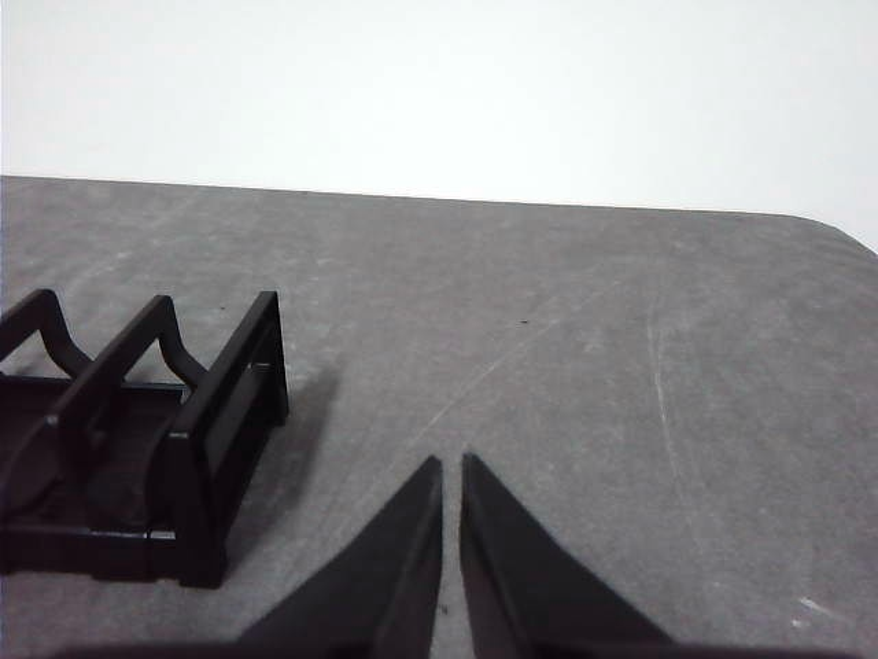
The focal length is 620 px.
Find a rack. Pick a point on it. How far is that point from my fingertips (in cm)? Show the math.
Where the fingertips would meet: at (454, 476), depth ≈ 12.3 cm
Rack: at (151, 452), depth ≈ 28.4 cm
Ahead = object depth - fingertip depth = 28.4 - 12.3 = 16.1 cm
Right of the fingertips ≈ -13.7 cm
Down from the fingertips ≈ 2.8 cm
Distance = sqrt(ahead^2 + right^2 + down^2) = sqrt(16.1^2 + (-13.7)^2 + 2.8^2) = 21.3 cm
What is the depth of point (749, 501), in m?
0.314
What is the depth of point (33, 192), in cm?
65.9
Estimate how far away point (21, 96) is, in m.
0.674
